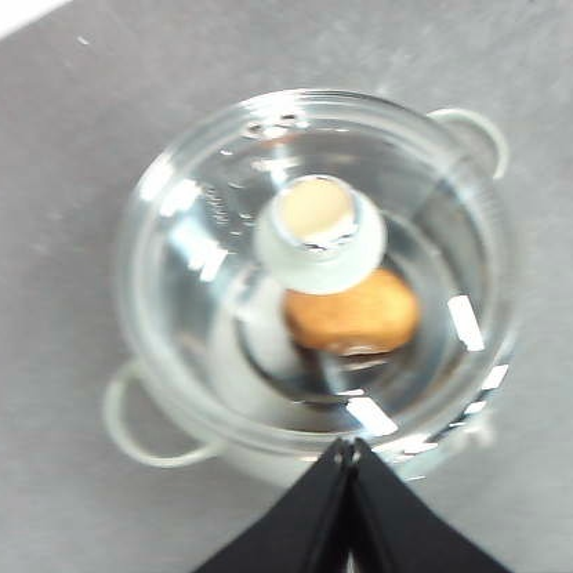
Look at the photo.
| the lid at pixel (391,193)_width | 237 mm |
